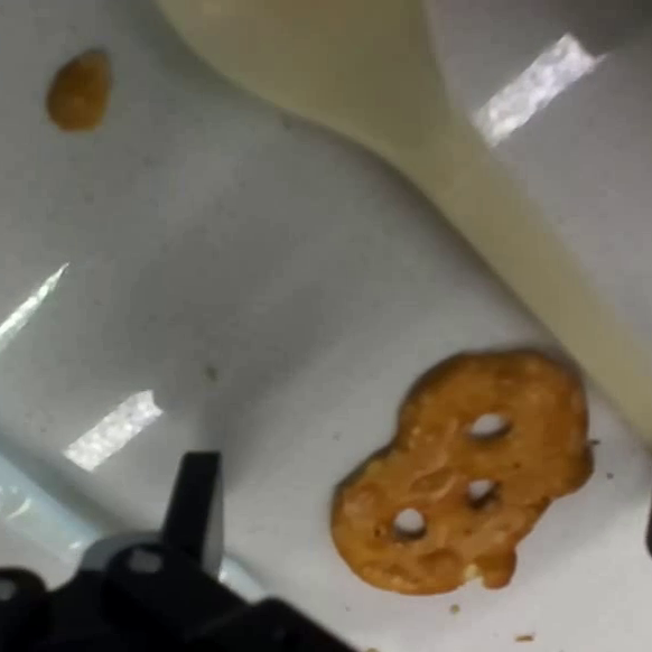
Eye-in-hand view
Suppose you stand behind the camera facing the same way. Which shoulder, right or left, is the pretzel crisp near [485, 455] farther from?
Left
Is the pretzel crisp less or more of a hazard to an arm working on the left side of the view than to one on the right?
Less
